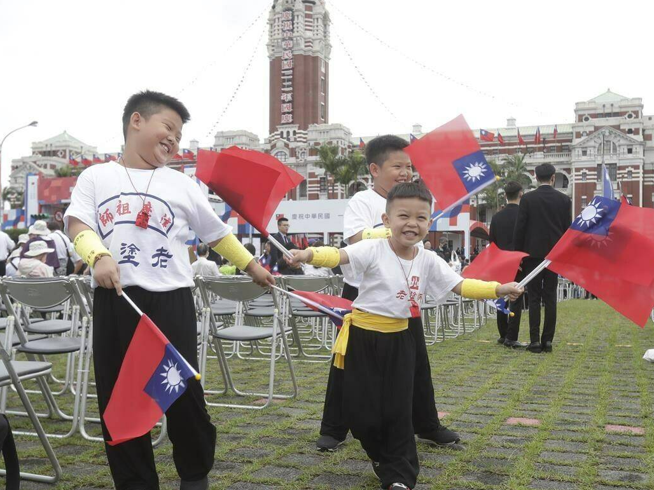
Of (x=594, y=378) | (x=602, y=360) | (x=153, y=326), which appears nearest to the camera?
(x=153, y=326)

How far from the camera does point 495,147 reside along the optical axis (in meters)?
65.1

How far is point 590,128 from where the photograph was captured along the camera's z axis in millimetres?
59462

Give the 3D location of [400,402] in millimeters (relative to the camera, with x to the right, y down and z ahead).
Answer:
(364, 782, 3001)

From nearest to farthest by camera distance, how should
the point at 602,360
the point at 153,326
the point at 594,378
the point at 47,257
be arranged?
the point at 153,326 → the point at 594,378 → the point at 602,360 → the point at 47,257

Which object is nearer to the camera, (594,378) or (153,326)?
(153,326)

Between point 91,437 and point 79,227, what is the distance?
1897 millimetres

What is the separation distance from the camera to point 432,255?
10.9 feet

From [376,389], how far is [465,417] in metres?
1.61

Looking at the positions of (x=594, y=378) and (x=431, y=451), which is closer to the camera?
(x=431, y=451)

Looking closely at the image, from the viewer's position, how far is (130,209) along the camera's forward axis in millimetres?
2782

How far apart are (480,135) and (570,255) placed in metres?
56.5

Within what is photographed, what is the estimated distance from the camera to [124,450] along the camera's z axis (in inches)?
109

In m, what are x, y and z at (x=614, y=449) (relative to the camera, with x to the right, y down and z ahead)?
(1.71, 1.22, 3.55)

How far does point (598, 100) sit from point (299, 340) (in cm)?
6862

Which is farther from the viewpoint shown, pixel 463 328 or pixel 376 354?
pixel 463 328

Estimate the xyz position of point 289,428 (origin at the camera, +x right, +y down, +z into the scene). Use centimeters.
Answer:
(-25, 126, 419)

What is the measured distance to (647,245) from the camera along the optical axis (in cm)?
307

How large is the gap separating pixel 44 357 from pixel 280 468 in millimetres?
4481

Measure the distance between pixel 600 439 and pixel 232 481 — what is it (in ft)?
7.54

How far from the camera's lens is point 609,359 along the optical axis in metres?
6.95

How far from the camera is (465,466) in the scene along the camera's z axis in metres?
3.32

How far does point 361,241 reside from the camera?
10.6ft
